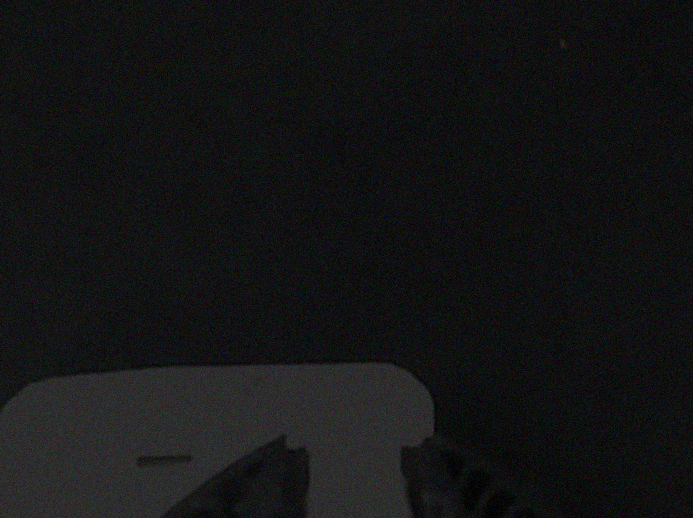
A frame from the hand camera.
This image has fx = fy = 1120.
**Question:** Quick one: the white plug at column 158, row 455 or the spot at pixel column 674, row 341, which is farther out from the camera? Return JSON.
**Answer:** {"value": "spot at pixel column 674, row 341"}

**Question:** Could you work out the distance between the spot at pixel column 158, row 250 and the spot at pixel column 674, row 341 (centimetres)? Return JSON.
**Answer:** {"value_cm": 7.5}

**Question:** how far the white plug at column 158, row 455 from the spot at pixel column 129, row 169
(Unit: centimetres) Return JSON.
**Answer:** {"value_cm": 4.0}

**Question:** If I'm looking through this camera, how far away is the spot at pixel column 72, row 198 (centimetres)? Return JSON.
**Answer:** {"value_cm": 14.7}

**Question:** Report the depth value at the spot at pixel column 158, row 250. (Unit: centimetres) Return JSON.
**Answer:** {"value_cm": 14.9}

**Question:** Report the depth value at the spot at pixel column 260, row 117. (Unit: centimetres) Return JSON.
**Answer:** {"value_cm": 15.3}

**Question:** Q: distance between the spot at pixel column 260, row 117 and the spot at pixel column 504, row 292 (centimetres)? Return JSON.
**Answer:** {"value_cm": 4.2}

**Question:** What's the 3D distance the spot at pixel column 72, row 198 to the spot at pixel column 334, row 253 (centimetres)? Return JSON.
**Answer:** {"value_cm": 3.4}

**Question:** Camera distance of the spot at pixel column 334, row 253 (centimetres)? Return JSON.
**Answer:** {"value_cm": 15.3}

